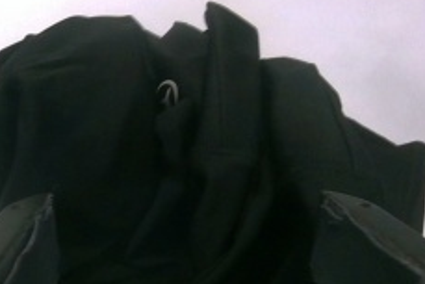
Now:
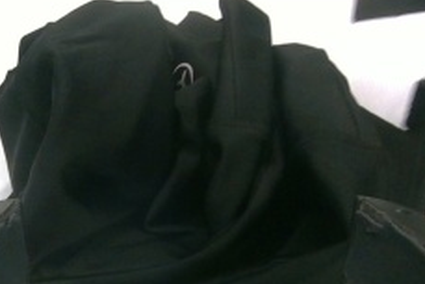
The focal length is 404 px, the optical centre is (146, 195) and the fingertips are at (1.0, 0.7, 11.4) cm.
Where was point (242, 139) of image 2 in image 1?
[228, 169]
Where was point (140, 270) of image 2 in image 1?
out of view
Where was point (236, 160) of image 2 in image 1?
[219, 195]
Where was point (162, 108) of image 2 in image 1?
[142, 135]
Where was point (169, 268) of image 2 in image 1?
out of view
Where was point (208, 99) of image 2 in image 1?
[192, 124]
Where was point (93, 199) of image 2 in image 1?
[67, 236]
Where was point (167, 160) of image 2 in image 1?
[149, 190]
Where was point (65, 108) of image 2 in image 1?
[35, 141]
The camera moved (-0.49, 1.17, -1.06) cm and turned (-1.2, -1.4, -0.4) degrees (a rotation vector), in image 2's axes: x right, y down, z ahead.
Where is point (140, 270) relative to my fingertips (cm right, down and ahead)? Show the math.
In image 1: out of view, so can't triangulate
Depth ≈ 13.6 cm
Right of the camera = (x - centre x) * depth / focal length = (140 - 146) * 13.6 / 404 = -0.2 cm
Down from the camera = (y - centre y) * depth / focal length = (270 - 195) * 13.6 / 404 = 2.5 cm
From the fingertips = (right, down, depth) - fingertips = (-0.2, 2.5, 13.6) - (1.0, 0.7, 11.4) = (-1.2, 1.8, 2.2) cm
Would the fingertips close on that exact spot? no
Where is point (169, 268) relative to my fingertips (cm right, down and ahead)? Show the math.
In image 1: out of view, so can't triangulate
Depth ≈ 13.3 cm
Right of the camera = (x - centre x) * depth / focal length = (169 - 146) * 13.3 / 404 = 0.8 cm
Down from the camera = (y - centre y) * depth / focal length = (268 - 195) * 13.3 / 404 = 2.4 cm
From the fingertips = (right, down, depth) - fingertips = (0.8, 2.4, 13.3) - (1.0, 0.7, 11.4) = (-0.2, 1.7, 1.9) cm
Would the fingertips close on that exact spot? no
